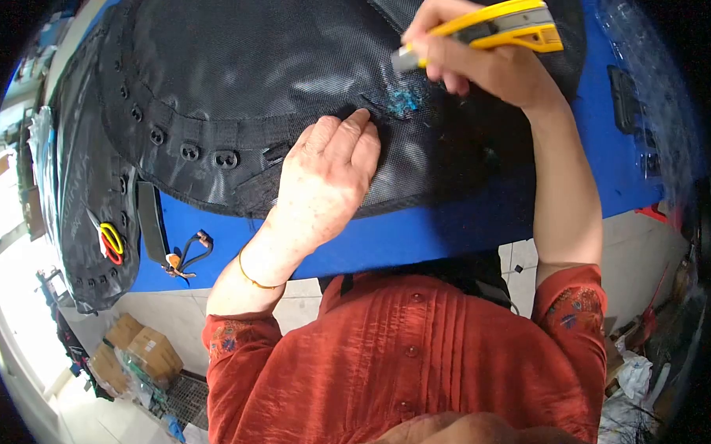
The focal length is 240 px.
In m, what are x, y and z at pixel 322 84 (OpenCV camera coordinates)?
(-0.034, -0.149, 0.228)

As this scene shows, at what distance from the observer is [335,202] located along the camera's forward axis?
192 mm

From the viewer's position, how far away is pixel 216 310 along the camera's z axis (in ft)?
0.937

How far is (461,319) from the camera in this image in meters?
0.207

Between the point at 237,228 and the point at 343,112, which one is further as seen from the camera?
the point at 237,228

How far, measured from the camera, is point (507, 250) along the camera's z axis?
0.985m

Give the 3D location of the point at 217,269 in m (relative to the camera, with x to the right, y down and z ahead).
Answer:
(-0.226, 0.076, 0.342)

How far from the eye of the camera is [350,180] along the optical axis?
7.30 inches

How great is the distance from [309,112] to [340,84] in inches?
1.77

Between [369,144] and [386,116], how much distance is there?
2.46 inches

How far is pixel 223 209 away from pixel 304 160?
0.177 m

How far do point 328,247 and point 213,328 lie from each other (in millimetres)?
202

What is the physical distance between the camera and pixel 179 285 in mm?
368

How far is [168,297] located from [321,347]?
7.721 ft

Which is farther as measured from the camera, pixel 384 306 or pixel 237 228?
pixel 237 228

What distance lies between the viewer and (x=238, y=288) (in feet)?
0.862

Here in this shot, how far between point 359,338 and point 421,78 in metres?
0.270

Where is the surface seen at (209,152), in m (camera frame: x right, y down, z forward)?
(-0.191, -0.094, 0.265)

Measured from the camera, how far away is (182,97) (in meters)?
0.244

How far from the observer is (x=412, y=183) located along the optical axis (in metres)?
0.256
